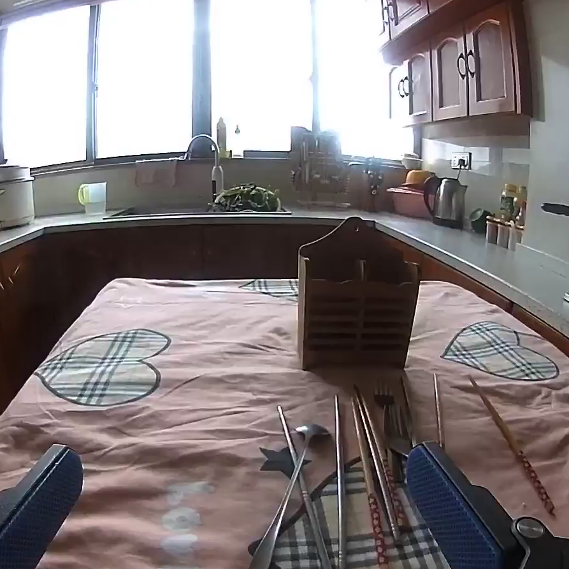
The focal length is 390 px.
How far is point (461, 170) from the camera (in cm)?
162.5
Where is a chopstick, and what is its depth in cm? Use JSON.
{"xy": [510, 438], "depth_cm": 32.3}
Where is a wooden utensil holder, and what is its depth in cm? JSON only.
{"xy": [357, 286], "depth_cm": 44.5}
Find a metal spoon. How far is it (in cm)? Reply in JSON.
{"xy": [262, 556], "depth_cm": 23.7}
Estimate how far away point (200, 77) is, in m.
1.91
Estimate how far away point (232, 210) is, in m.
1.68
